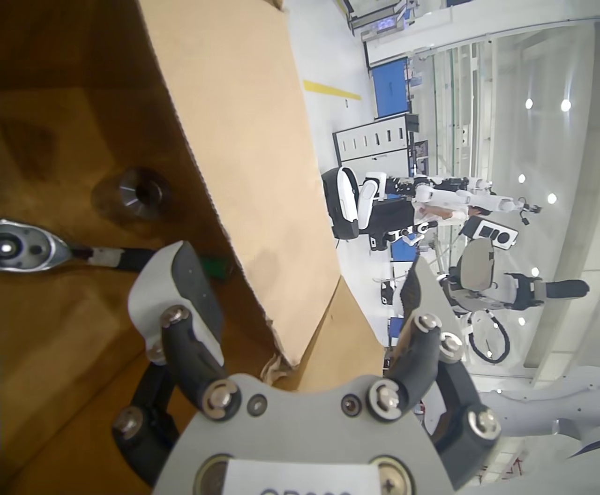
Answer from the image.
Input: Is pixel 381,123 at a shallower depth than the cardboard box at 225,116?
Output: no
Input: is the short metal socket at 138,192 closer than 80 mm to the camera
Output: no
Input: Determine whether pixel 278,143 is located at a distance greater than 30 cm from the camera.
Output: no
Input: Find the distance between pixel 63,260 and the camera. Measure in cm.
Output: approximately 13.8 cm
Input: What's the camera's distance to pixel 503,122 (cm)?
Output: approximately 477.4 cm
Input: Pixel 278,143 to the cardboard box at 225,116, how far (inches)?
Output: approximately 1.8 in
